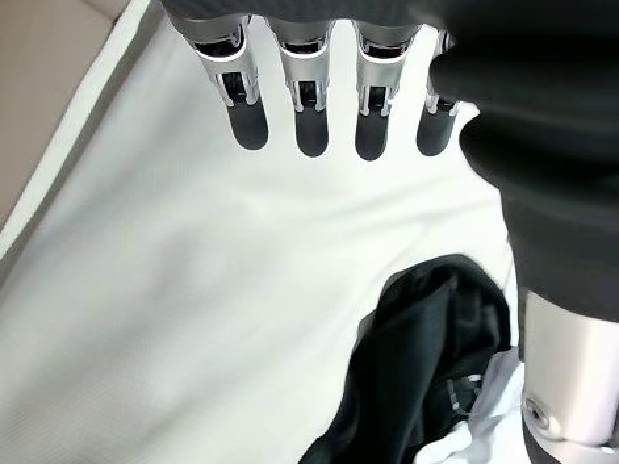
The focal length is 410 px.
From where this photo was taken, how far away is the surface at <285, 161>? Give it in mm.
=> The surface at <285, 161> sits about 252mm away.
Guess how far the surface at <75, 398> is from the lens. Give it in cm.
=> The camera is 21.9cm from the surface at <75, 398>.
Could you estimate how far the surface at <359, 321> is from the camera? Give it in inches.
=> 10.6in or so.
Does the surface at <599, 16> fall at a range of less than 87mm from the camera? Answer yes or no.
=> yes
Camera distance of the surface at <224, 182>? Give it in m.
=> Close to 0.245m.
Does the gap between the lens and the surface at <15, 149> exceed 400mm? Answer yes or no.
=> no
